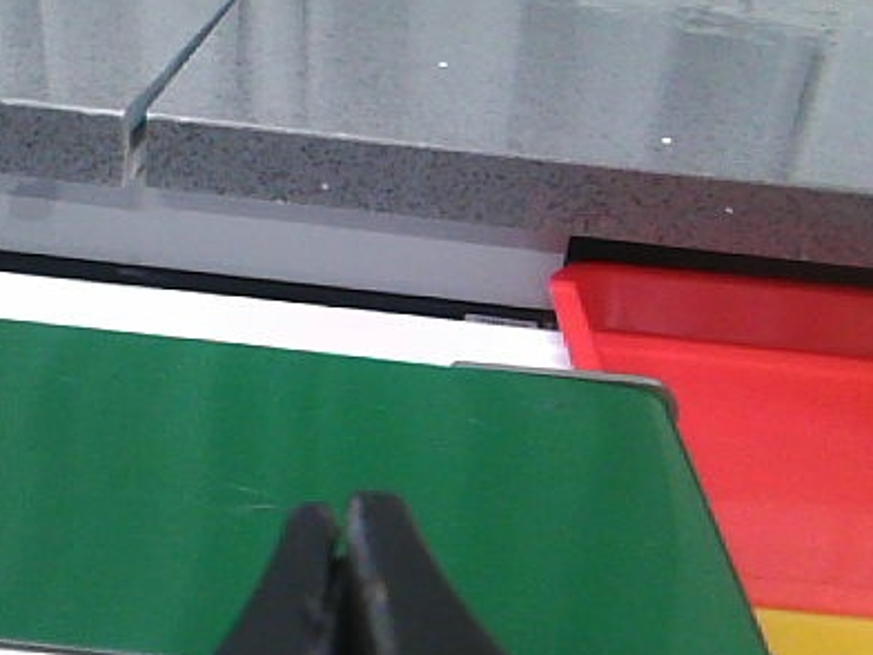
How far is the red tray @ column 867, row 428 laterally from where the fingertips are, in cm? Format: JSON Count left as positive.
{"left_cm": -24.0}
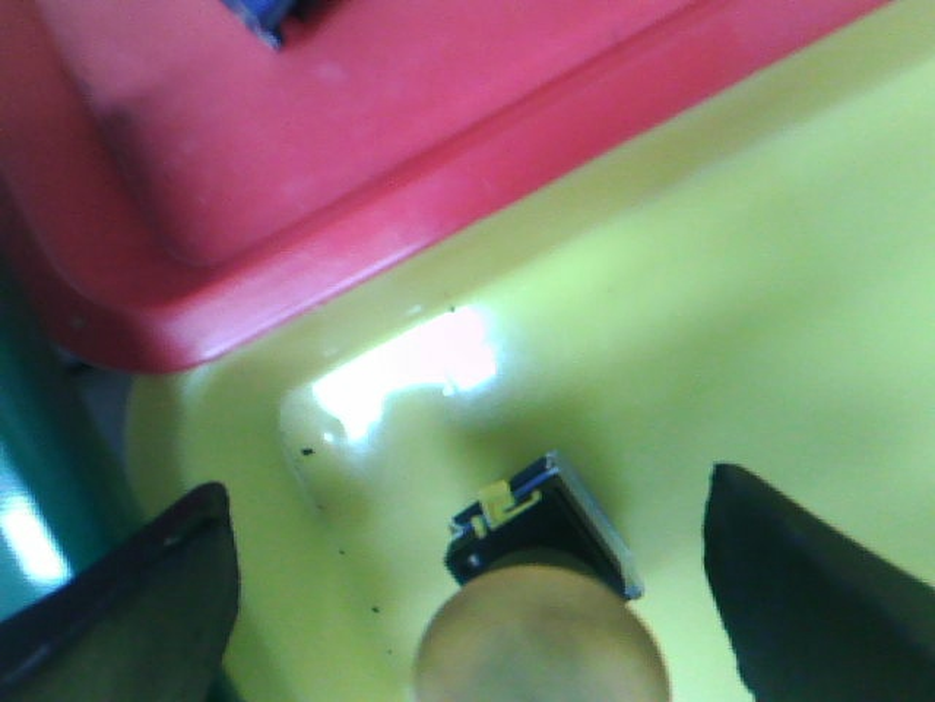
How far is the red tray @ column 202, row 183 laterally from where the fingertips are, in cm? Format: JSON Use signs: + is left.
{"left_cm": 6.9}
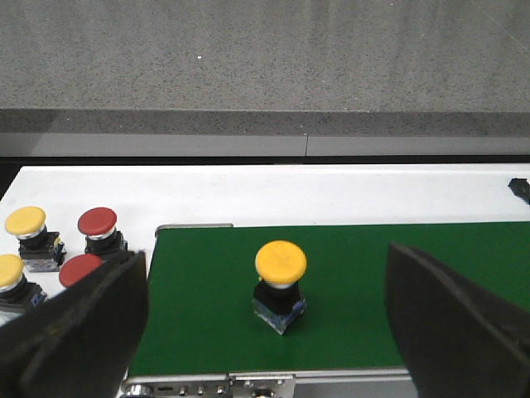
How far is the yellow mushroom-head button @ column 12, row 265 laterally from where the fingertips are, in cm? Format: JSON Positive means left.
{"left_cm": 22.7}
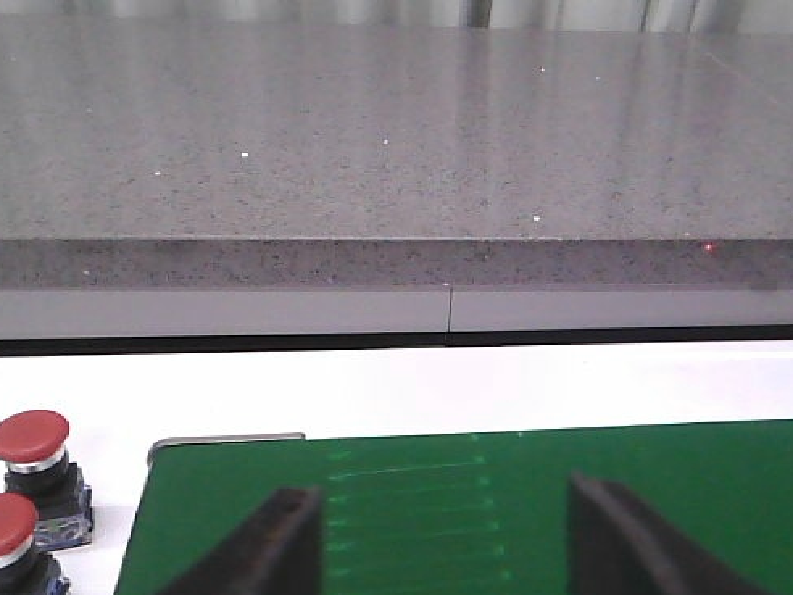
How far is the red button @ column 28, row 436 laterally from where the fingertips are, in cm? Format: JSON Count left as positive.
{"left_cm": 20.7}
